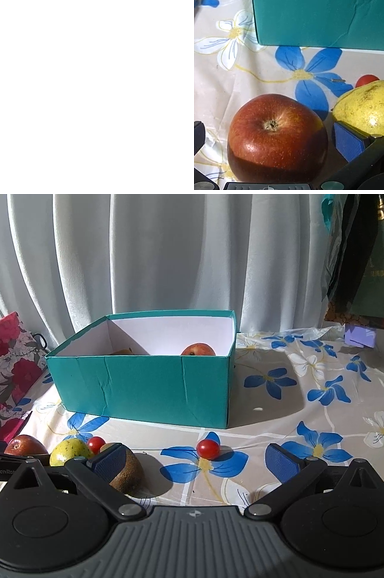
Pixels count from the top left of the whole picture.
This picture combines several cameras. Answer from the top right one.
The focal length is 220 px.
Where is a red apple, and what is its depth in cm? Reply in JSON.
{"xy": [277, 136], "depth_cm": 11.7}
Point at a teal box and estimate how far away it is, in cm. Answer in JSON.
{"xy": [355, 6], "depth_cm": 20.5}
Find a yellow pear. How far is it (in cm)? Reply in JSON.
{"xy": [380, 110], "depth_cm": 13.1}
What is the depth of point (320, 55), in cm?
24.4
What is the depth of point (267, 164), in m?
0.109
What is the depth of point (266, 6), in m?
0.220
